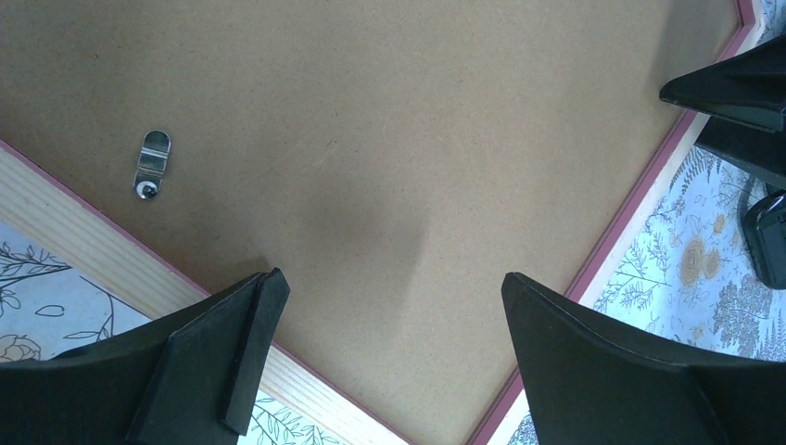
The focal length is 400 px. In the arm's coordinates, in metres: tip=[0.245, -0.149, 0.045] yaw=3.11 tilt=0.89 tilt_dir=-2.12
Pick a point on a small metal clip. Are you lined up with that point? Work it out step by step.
Small metal clip: at (151, 166)
Where the gripper would land if lowered vertically: (354, 261)
Error right in the picture: about -0.074 m
Error up in the picture: about 0.041 m
Picture right, in the arm's axes = (cos(yaw), sin(yaw)) = (cos(3.11), sin(3.11)) = (-1.000, 0.032)
Picture up, in the arm's axes = (-sin(yaw), cos(yaw)) = (-0.032, -1.000)
Move = error right * picture right + error up * picture up = -0.074 * (-1.000, 0.032) + 0.041 * (-0.032, -1.000) = (0.073, -0.043) m
New position = tip + move = (0.245, -0.149) + (0.073, -0.043) = (0.318, -0.192) m
Length of the move = sqrt(0.073^2 + (-0.043)^2) = 0.085 m
Lined up (within 0.02 m)? 0.085 >= 0.02, so no
